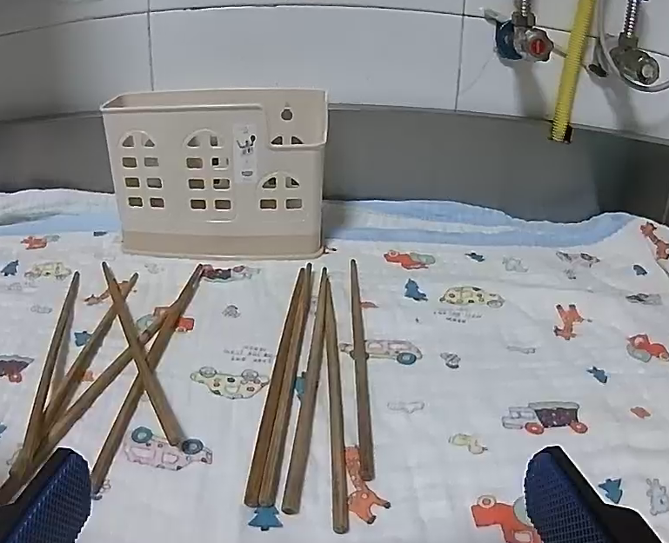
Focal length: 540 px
Who's farther from the camera here, the surface at (471, 275) or the surface at (379, 338)?
surface at (471, 275)
Distance to the surface at (242, 138) exceeds distance to the surface at (547, 391) by how much? In inches, please. Just the number.
3.4
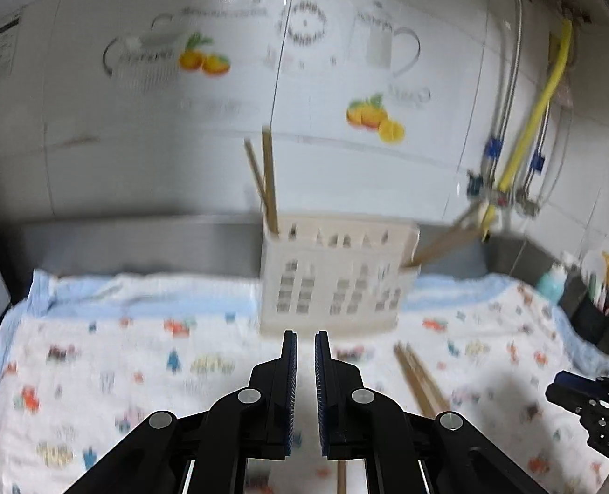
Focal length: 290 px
Who's farther from the camera here, the surface at (515, 409) or the surface at (497, 118)?
surface at (497, 118)
Distance to the surface at (539, 243) exceeds distance to the surface at (243, 314) by how much? In inches, please. Just the number.
6.7
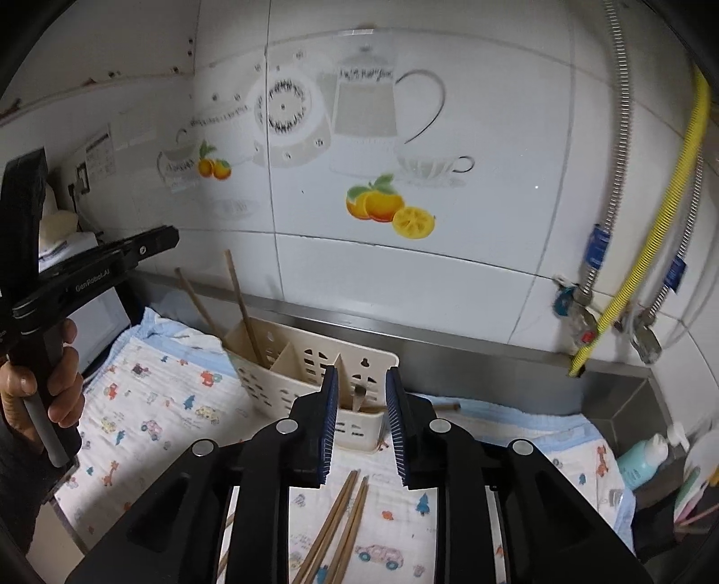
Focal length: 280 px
Who's farther from the camera here, the surface at (521, 138) or the surface at (357, 206)?
surface at (357, 206)
Distance to the surface at (156, 218) exceeds distance to the surface at (268, 449) by how much? In inches, please. Just the number.
12.7
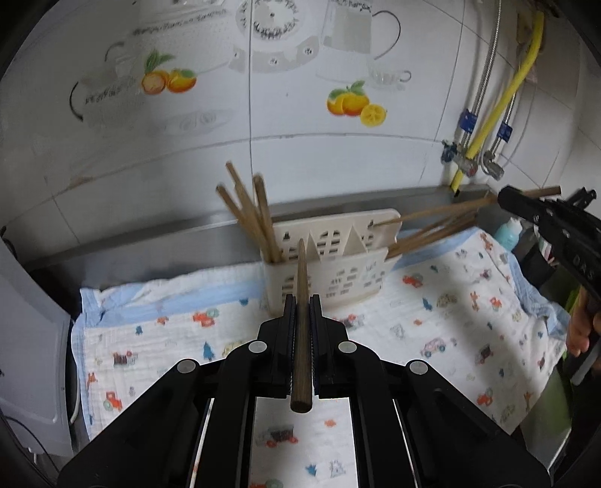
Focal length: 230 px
Who's farther from the camera here, the surface at (232, 174) or the surface at (486, 306)?
surface at (486, 306)
Distance to the surface at (181, 311) exceeds distance to the surface at (291, 116) by how much? In inches, please. Just the number.
2.6
